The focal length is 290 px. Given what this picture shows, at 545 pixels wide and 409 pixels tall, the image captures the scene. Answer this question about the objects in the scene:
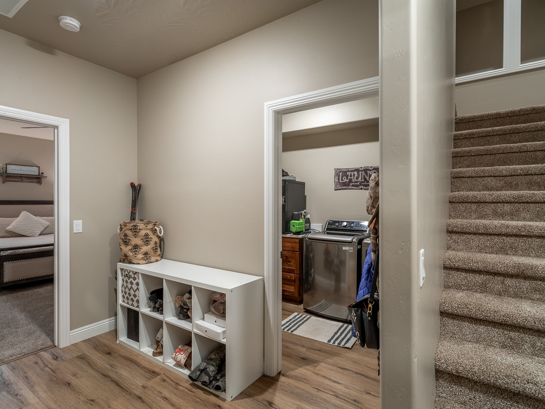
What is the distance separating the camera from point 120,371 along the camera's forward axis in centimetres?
229

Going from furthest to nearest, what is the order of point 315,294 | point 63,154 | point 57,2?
1. point 315,294
2. point 63,154
3. point 57,2

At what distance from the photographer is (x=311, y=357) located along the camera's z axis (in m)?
2.50

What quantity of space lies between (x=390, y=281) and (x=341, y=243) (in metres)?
2.53

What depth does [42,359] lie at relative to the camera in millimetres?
2484

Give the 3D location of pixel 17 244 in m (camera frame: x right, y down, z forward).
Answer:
(-3.87, 0.61, 4.48)

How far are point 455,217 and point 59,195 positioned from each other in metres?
3.27

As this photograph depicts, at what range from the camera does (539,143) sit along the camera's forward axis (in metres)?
1.91

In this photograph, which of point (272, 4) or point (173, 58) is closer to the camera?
point (272, 4)

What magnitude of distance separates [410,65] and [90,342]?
335cm

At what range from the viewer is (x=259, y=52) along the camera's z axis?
2333 millimetres

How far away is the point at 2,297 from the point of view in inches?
162

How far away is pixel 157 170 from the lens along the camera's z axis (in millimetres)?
3106

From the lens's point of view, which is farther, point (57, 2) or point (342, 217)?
point (342, 217)

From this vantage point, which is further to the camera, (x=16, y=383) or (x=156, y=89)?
(x=156, y=89)

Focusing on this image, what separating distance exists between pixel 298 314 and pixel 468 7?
3.64 meters

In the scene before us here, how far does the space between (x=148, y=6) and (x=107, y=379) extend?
2724 millimetres

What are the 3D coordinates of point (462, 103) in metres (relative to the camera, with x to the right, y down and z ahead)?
(1.93, -1.03, 2.90)

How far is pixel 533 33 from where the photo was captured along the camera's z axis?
2610 millimetres

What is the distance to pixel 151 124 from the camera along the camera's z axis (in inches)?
124

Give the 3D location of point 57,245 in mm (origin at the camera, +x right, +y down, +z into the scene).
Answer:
(-1956, 373, 2680)

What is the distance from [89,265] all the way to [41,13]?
2.14m

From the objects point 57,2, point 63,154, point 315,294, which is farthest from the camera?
point 315,294
